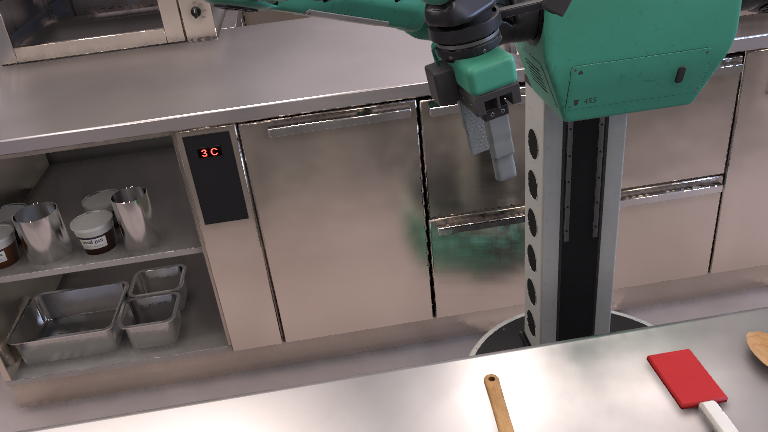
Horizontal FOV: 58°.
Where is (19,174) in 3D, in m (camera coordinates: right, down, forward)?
(-1.232, -0.140, 2.337)

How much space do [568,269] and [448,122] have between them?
0.52 metres

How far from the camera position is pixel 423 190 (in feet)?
6.38

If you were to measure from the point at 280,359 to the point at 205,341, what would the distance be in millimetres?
239

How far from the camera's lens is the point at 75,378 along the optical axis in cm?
211.9

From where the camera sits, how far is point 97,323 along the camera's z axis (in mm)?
2283

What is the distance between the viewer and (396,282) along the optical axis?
206.1 cm

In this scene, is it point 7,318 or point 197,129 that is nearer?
point 197,129

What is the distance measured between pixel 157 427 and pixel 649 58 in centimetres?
90.4

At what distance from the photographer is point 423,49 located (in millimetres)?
2002

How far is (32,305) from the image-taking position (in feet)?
7.42

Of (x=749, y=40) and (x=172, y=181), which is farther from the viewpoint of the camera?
(x=172, y=181)

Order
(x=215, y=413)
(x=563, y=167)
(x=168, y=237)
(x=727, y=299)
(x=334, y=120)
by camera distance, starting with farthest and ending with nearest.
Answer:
(x=727, y=299)
(x=168, y=237)
(x=334, y=120)
(x=563, y=167)
(x=215, y=413)

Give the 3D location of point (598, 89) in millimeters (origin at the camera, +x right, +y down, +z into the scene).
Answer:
(352, -207, 1134)

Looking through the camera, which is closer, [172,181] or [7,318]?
[7,318]

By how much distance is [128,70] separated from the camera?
211.6cm

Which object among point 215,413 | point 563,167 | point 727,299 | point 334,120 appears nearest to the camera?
point 215,413

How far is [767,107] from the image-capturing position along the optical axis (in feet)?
6.36

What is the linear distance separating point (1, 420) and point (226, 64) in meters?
1.28

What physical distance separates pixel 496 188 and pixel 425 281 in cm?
35.7

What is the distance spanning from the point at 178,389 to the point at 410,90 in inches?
46.31

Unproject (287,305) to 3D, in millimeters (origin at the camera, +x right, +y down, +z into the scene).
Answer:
(-286, 265, 2050)

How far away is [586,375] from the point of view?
31.97 inches
